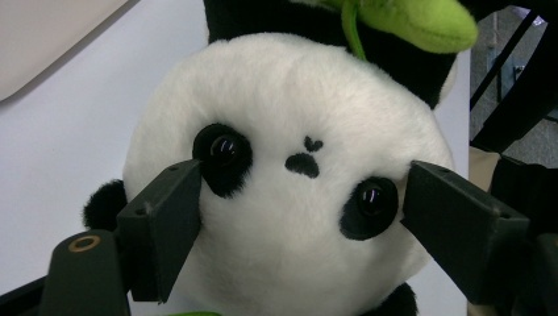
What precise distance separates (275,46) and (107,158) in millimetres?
146

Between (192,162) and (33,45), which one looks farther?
(33,45)

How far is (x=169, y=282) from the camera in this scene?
0.224 feet

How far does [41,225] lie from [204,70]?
0.14 meters

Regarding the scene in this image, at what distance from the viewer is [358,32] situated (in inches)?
3.91

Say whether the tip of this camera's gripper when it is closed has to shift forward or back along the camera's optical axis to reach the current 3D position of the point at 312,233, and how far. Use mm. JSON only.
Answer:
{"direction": "back", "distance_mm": 18}

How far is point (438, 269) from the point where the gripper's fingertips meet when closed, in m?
0.12

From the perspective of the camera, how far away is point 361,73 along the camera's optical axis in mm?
96

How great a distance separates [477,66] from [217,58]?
1.51 metres

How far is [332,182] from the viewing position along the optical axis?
0.10m

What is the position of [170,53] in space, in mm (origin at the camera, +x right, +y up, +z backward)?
(-88, 85, -232)

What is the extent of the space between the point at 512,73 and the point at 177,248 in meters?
1.65

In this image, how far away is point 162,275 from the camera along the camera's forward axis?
6.5 cm

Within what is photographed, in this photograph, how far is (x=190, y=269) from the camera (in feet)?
0.31

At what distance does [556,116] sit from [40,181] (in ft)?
5.33

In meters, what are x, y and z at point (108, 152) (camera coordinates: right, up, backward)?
(-0.113, 0.004, -0.188)

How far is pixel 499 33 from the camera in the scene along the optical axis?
1373 mm

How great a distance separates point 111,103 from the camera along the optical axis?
205mm

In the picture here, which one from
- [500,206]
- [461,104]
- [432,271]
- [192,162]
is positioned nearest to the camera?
[500,206]

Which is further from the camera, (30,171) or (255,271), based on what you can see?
(30,171)

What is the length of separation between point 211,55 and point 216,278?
7.8 cm

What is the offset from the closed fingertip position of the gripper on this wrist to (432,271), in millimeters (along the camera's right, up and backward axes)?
(83, -61, -58)

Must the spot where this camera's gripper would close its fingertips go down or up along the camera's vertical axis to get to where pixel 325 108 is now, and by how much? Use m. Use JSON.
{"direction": "up", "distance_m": 0.023}

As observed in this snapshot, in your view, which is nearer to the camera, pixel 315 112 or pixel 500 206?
pixel 500 206

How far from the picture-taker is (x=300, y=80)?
0.306 ft

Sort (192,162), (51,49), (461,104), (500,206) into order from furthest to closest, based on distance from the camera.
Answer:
1. (461,104)
2. (51,49)
3. (192,162)
4. (500,206)

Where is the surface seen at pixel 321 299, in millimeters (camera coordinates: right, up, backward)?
(15, -50, -101)
